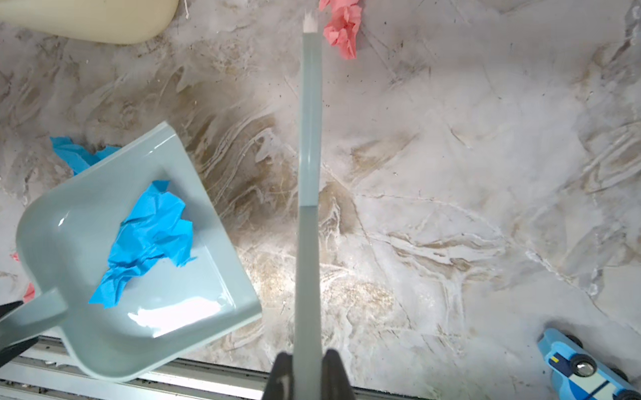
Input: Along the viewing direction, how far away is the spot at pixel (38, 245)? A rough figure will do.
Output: 8 in
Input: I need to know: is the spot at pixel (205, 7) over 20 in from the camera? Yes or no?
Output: no
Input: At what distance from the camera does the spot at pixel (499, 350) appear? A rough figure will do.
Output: 11 in
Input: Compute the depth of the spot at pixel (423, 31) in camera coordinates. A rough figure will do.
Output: 10 in
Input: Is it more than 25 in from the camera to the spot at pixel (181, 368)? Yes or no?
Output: no
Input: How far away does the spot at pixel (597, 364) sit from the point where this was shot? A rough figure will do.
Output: 10 in
